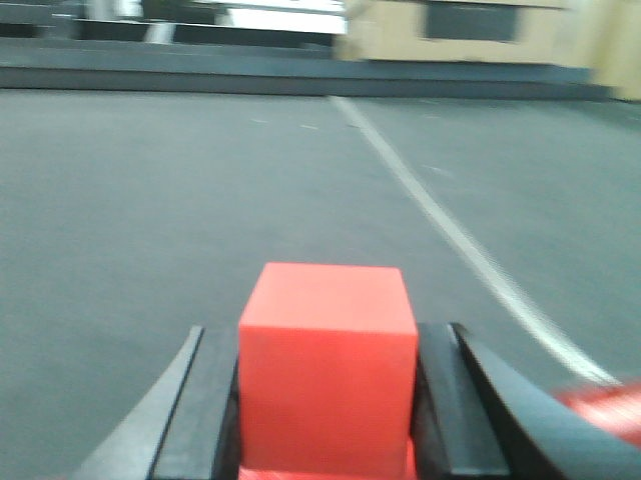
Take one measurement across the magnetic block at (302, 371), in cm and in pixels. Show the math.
True span ~ 3.5 cm
Opposite edges: (238, 371), (416, 371)
Span in the image = 416 - 238 = 178 px
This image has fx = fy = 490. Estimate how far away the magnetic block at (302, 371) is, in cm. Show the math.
Distance from the camera = focal length * true span / span in the image = 490 * 3.5 / 178 = 9.6 cm
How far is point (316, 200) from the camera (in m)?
0.679
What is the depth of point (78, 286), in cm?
47.3
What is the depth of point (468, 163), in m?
0.836
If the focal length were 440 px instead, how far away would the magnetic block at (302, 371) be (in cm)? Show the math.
Distance from the camera = focal length * true span / span in the image = 440 * 3.5 / 178 = 8.7 cm
